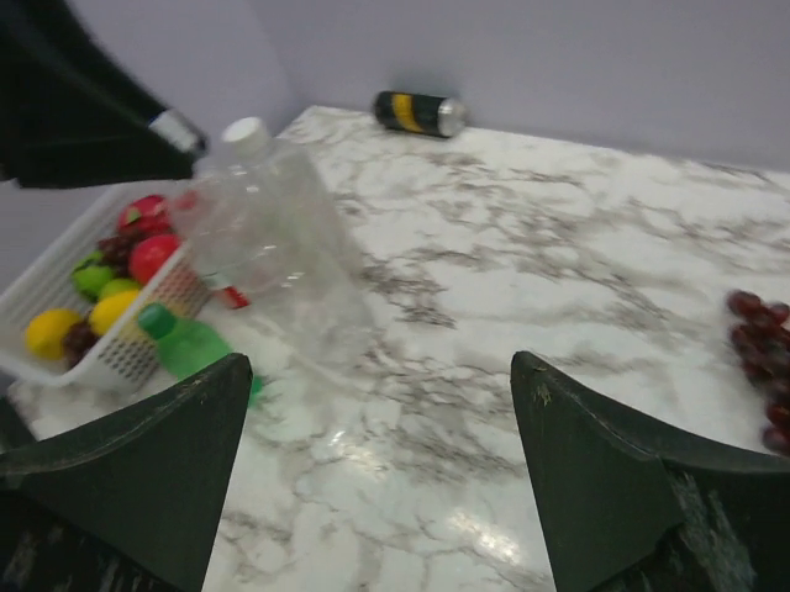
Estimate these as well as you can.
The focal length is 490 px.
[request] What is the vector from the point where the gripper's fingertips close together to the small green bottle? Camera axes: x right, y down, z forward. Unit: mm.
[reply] (-194, 26, 316)
